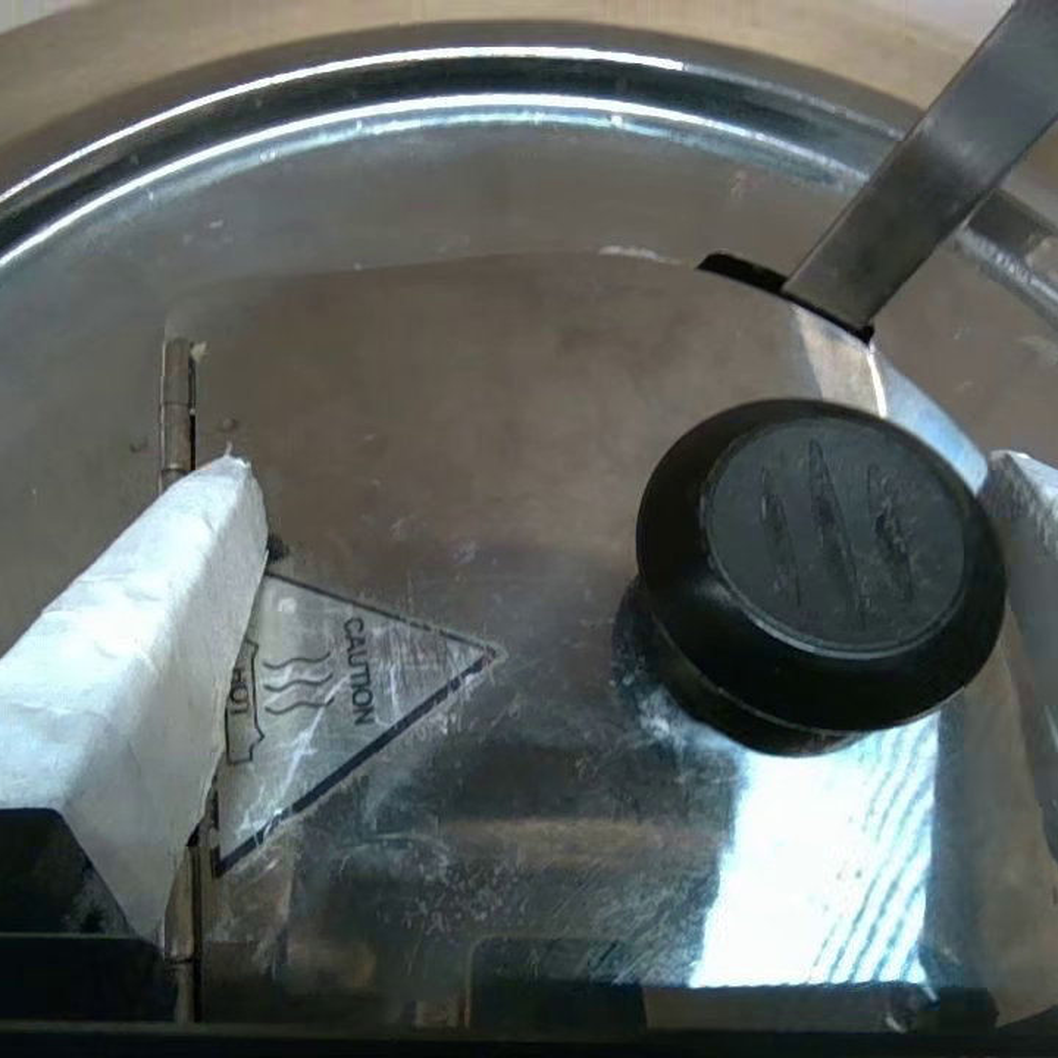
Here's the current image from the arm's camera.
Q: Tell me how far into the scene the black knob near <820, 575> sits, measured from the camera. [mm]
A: About 107 millimetres.
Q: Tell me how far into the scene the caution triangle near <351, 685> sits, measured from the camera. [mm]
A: About 125 millimetres.
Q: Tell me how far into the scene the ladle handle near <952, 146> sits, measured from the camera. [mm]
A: About 140 millimetres.
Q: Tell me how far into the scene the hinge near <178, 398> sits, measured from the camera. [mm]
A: About 144 millimetres.
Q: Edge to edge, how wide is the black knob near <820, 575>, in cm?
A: About 4.2 centimetres.
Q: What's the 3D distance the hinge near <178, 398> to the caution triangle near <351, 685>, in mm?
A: About 54 millimetres.
